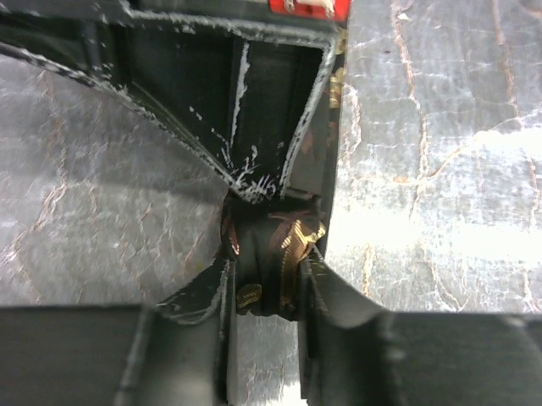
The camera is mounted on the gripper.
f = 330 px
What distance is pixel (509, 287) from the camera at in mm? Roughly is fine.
177 millimetres

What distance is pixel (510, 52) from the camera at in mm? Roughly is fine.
209 millimetres

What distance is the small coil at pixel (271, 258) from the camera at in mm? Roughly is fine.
122 millimetres

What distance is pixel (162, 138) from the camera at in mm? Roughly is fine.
162 millimetres

